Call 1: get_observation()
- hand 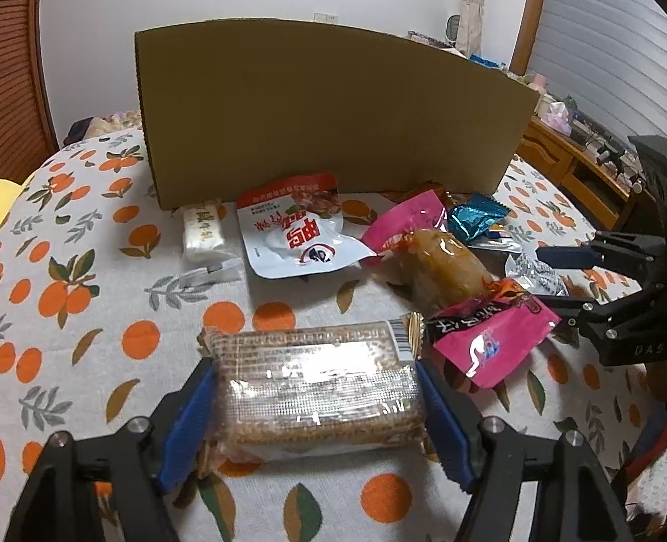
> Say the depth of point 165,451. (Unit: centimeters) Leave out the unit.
5.8
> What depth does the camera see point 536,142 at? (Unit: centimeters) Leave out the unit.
110.7
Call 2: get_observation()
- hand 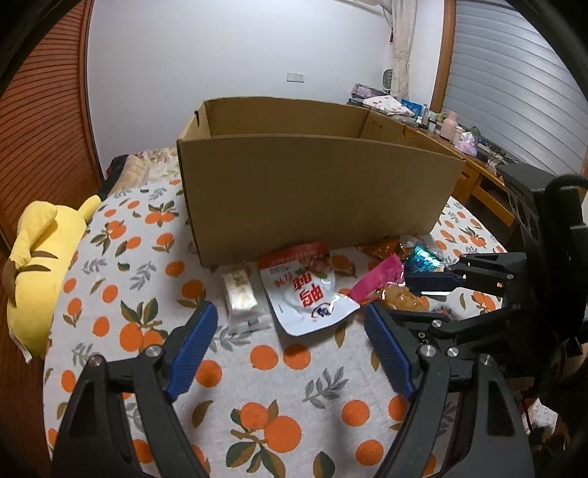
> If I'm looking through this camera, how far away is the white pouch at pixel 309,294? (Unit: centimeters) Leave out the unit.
17.7
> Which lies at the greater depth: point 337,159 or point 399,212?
point 399,212
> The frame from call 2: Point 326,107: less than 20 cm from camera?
No.
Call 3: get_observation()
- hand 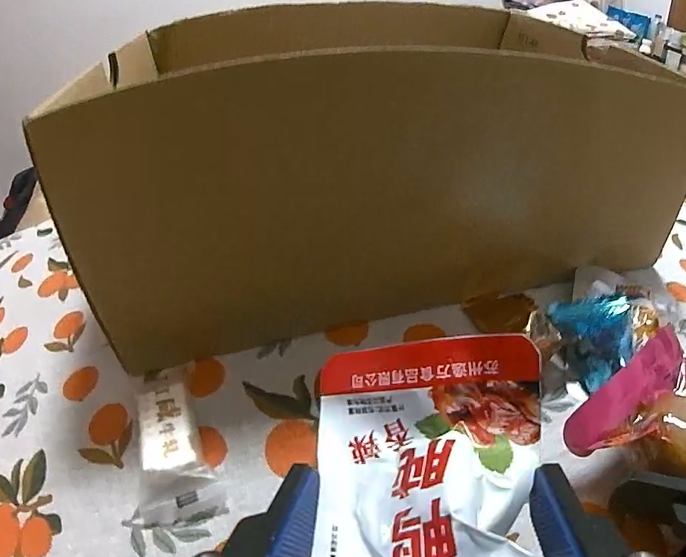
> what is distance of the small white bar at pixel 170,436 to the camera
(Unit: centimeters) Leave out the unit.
15.1
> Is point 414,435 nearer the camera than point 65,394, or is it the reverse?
point 414,435
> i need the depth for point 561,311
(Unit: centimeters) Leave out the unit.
18.1
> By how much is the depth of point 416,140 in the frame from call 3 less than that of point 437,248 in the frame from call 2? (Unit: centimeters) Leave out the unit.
11.2
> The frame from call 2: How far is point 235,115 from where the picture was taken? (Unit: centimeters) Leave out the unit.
31.1
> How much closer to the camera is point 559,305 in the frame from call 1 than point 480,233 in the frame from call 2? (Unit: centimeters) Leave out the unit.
16.6
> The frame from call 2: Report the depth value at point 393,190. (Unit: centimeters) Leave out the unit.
20.3
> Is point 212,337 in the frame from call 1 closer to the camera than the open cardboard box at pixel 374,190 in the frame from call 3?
Yes.
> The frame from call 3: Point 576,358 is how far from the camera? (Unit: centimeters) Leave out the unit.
17.3
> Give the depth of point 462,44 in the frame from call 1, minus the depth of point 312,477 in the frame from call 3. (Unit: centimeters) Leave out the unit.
140.9
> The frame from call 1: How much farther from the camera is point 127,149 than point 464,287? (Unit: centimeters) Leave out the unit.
10.8
